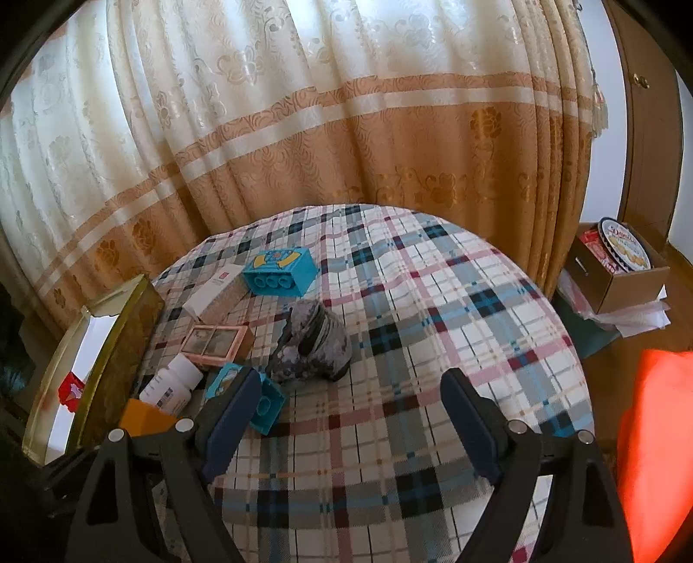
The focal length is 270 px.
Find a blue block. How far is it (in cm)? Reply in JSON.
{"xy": [287, 272], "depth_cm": 24.0}
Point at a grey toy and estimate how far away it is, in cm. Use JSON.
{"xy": [314, 347], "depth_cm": 16.0}
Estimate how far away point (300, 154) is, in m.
0.379
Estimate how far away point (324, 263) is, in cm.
27.9
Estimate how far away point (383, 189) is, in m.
0.451
